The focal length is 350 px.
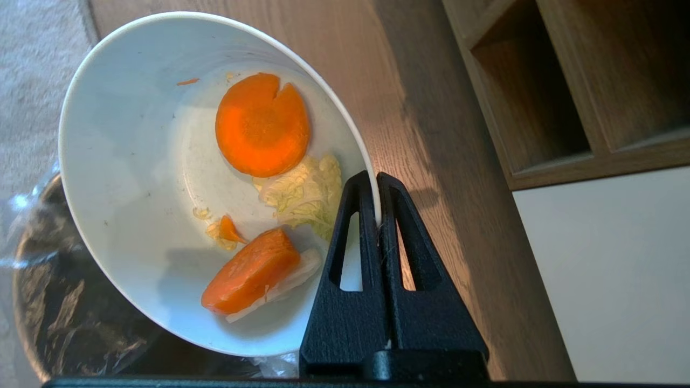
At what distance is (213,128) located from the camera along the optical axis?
0.154m

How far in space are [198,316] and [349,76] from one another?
496 millimetres

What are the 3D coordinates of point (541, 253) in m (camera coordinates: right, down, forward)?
(0.242, 0.071, 0.429)

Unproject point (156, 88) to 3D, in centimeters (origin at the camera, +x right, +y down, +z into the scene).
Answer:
(-7.5, -4.2, 13.4)

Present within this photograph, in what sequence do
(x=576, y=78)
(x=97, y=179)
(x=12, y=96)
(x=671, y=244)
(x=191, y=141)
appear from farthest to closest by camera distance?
(x=12, y=96), (x=576, y=78), (x=671, y=244), (x=191, y=141), (x=97, y=179)

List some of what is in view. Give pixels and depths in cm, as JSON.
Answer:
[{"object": "scraps", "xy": [262, 125], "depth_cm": 13.8}, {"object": "dish", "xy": [123, 178], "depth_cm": 14.1}, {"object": "trash bin", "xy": [64, 307], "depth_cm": 20.7}]

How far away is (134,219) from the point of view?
144 mm

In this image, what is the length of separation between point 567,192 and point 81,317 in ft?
1.373

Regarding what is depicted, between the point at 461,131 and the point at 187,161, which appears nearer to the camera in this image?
the point at 187,161

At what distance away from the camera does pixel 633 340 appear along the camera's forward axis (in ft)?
1.061

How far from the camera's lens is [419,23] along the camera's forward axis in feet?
1.920

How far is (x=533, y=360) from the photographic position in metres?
0.537

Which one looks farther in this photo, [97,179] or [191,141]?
[191,141]

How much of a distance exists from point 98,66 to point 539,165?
0.418 meters

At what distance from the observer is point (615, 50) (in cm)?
29.3

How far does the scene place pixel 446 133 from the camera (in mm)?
564

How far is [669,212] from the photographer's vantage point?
0.816 ft

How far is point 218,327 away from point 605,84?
1.129 ft
